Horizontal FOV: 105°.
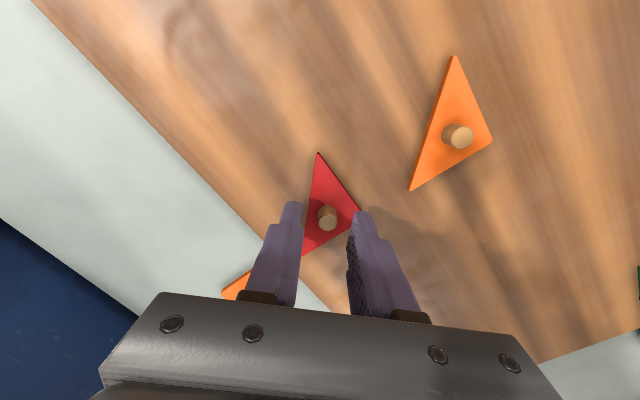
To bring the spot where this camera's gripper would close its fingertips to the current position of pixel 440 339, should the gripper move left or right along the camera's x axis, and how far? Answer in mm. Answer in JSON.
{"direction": "right", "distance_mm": 27}

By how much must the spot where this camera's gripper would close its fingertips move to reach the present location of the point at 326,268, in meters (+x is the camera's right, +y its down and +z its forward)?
(0.002, 0.038, 0.043)

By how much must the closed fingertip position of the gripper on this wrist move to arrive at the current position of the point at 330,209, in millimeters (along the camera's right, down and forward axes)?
(3, -10, 8)

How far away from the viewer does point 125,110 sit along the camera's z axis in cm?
15.6

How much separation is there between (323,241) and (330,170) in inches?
2.11

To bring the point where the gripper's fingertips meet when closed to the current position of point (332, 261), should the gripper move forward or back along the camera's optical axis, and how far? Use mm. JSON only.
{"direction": "forward", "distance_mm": 41}

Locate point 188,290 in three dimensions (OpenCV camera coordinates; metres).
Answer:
(-0.116, 0.080, 0.217)

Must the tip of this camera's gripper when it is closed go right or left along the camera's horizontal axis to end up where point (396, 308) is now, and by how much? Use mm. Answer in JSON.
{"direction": "right", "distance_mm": 22}

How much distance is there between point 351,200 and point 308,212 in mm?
30

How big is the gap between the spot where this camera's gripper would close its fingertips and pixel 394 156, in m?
0.063

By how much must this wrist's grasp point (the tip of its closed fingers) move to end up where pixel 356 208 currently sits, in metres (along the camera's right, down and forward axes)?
(0.021, -0.010, 0.015)

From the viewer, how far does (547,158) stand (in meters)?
0.159

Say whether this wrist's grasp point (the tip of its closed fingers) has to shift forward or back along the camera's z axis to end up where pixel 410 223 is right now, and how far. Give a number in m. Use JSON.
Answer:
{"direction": "forward", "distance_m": 0.026}

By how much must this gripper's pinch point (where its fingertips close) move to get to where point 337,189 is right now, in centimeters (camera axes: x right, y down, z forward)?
(0.8, -2.3, 0.9)

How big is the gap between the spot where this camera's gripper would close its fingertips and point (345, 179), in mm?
35

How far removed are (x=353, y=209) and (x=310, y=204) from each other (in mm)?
29

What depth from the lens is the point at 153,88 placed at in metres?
0.143

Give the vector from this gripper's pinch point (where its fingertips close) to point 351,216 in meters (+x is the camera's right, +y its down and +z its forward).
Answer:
(0.018, -0.005, 0.017)

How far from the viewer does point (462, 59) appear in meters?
0.136

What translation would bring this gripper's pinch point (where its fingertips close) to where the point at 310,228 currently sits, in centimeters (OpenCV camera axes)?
(-1.0, 0.4, 2.1)
